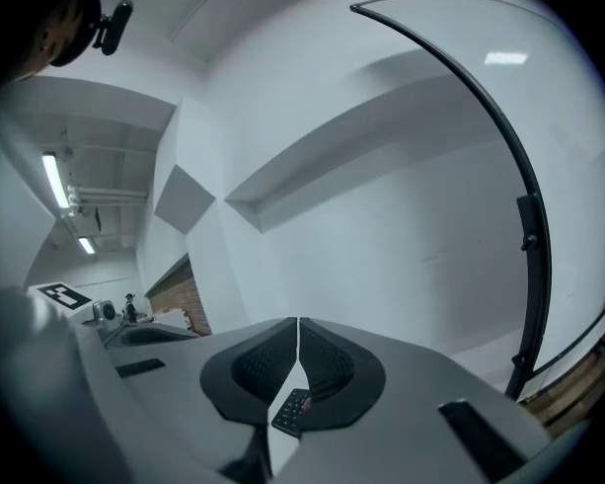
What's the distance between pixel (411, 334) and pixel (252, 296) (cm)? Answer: 57.6 cm
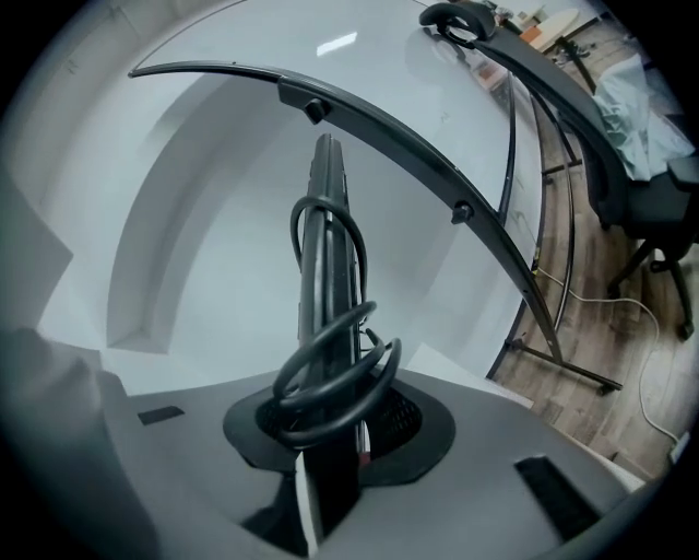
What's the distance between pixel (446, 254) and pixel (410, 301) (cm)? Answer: 19.5 cm
